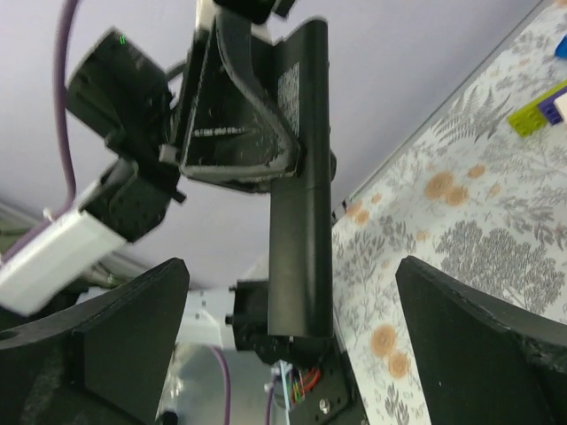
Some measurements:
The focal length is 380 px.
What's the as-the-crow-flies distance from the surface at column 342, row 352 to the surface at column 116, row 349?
approx 45.2 cm
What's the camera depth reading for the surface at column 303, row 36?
Its depth is about 18.5 cm.
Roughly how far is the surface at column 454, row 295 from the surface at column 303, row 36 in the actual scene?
14.1 cm
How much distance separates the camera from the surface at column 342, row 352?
50.1 cm.
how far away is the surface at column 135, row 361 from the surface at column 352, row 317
45.0 cm or so.
